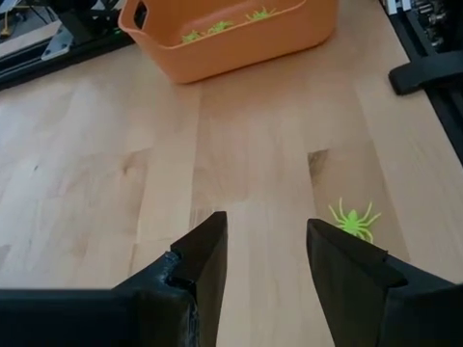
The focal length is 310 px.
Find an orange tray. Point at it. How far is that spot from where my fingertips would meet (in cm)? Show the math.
Where the fingertips would meet: at (265, 231), depth ~ 11.0 cm
Orange tray: at (226, 35), depth ~ 28.0 cm
Forward = object depth - fingertip depth = 28.0 - 11.0 = 17.0 cm
Right of the fingertips ~ -2.0 cm
Down from the fingertips ~ -14.7 cm
Total distance = sqrt(forward**2 + right**2 + down**2) = sqrt(17.0**2 + (-2.0)**2 + (-14.7)**2) = 22.6 cm
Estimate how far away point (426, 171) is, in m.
0.198
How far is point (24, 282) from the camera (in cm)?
26.0
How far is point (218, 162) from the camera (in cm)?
26.1
